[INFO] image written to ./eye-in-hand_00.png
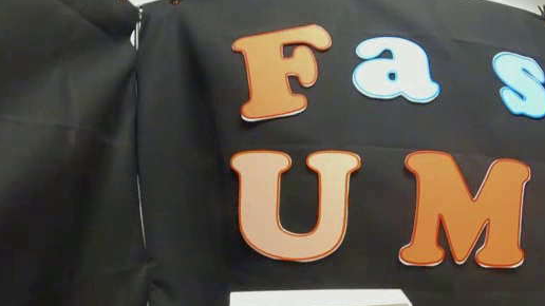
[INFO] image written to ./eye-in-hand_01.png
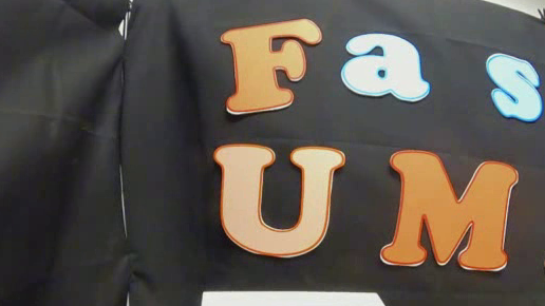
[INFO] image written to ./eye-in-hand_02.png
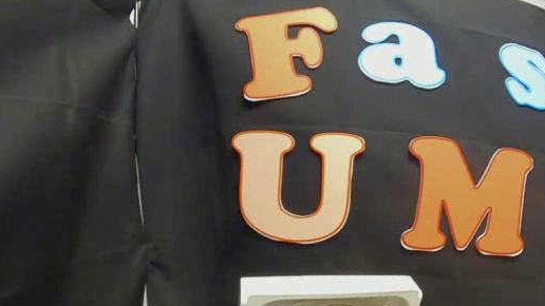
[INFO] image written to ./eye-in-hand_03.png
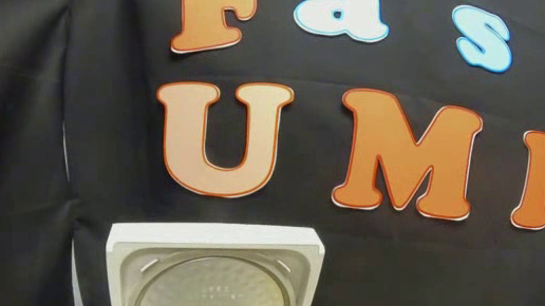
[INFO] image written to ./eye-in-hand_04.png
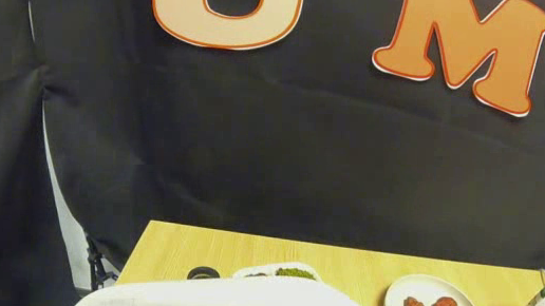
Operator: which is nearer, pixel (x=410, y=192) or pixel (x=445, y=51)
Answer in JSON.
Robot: {"result": "pixel (x=445, y=51)"}
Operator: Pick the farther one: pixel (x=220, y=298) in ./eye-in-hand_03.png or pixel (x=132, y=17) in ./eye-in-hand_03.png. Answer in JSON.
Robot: {"result": "pixel (x=132, y=17) in ./eye-in-hand_03.png"}
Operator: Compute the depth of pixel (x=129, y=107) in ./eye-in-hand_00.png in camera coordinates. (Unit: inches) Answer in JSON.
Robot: {"result_in": 37.0}
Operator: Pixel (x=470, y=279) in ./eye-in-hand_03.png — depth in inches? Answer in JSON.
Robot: {"result_in": 28.4}
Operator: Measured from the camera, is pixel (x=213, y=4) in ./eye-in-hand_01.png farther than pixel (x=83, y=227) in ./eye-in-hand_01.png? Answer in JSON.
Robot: {"result": true}
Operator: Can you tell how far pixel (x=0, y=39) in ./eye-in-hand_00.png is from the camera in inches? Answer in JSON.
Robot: {"result_in": 18.1}
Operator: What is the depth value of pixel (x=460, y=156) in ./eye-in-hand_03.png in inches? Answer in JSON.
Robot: {"result_in": 28.5}
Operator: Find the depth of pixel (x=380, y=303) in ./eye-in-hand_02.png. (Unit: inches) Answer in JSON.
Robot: {"result_in": 14.3}
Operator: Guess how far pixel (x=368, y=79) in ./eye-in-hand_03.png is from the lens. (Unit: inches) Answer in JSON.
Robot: {"result_in": 29.6}
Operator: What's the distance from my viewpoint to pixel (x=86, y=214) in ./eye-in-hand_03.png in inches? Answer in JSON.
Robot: {"result_in": 32.8}
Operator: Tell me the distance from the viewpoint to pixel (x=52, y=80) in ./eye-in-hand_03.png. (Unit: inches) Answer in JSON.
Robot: {"result_in": 29.9}
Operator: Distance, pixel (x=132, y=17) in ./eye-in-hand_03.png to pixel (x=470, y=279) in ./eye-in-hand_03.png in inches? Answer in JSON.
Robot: {"result_in": 47.4}
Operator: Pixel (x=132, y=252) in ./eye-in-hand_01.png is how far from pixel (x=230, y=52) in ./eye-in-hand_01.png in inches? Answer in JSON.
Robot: {"result_in": 28.1}
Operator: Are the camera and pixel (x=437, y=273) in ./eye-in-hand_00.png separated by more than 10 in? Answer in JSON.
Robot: {"result": true}
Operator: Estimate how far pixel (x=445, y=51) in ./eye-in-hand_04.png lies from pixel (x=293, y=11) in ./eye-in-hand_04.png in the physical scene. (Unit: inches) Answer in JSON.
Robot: {"result_in": 10.8}
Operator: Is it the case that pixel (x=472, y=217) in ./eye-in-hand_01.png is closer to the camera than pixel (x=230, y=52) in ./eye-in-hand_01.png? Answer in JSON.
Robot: {"result": true}
